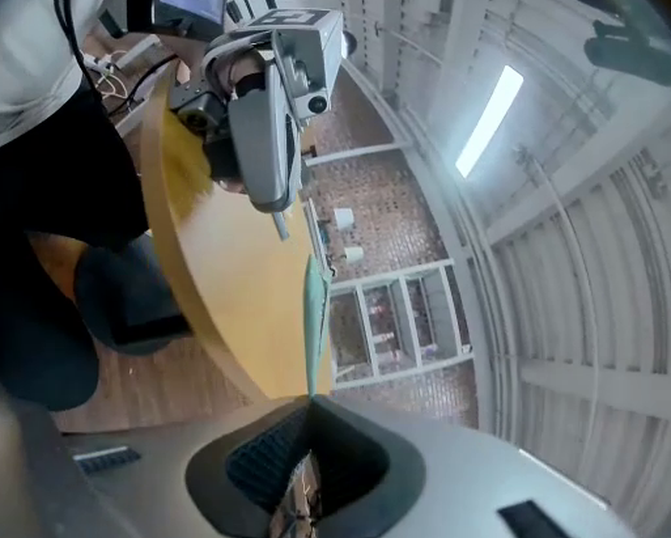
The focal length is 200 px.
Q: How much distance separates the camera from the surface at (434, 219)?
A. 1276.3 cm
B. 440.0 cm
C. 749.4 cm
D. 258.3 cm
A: D
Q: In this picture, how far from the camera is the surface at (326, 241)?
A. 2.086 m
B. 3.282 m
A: A
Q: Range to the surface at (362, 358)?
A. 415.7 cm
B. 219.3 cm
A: B
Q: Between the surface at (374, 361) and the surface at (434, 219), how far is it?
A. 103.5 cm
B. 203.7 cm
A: B
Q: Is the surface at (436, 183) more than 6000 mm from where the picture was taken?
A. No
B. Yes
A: A
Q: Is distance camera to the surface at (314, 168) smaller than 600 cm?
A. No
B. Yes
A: B
